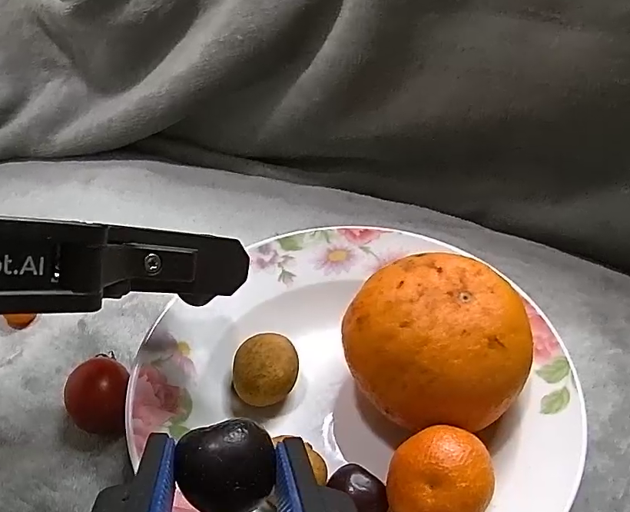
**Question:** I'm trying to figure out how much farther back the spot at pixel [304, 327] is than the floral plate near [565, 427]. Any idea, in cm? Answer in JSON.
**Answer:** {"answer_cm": 6.2}

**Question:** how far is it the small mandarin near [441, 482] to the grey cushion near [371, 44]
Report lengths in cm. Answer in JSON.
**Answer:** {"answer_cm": 22.4}

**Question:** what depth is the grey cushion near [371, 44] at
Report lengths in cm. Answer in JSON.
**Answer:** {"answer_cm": 25.2}

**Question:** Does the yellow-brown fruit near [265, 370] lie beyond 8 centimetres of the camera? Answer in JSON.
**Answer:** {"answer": true}

